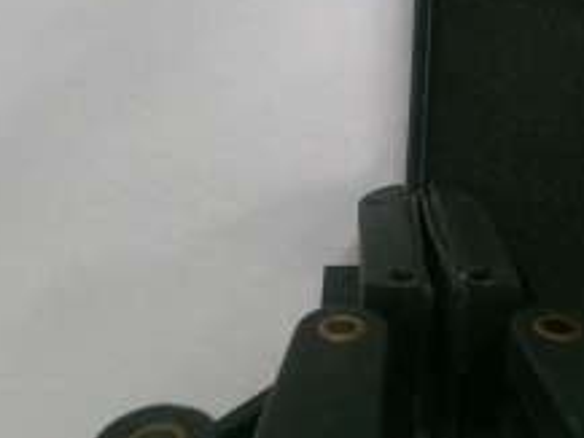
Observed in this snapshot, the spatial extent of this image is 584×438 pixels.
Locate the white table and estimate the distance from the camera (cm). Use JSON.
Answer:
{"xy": [57, 81], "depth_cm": 12.2}

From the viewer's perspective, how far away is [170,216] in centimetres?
11.7

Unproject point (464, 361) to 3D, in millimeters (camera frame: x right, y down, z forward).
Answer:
(22, 18, 73)

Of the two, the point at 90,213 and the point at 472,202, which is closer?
the point at 472,202

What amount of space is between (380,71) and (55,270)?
0.245 ft

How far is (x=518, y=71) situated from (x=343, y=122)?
35mm

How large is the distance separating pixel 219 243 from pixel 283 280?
15 millimetres

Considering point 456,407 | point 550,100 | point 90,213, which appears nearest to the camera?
point 456,407

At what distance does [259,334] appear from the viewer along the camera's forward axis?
11.4cm

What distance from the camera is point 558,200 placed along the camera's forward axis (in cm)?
9.5

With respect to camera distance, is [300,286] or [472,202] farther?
[300,286]

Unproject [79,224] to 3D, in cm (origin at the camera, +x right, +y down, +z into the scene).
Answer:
(-4.1, 0.1, 11.9)

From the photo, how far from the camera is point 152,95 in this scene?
0.393ft

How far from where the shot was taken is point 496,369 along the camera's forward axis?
0.239ft

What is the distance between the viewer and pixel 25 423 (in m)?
0.116

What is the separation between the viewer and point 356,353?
6.5cm

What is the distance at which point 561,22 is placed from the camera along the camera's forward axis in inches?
3.82

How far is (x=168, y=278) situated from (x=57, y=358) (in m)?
0.026
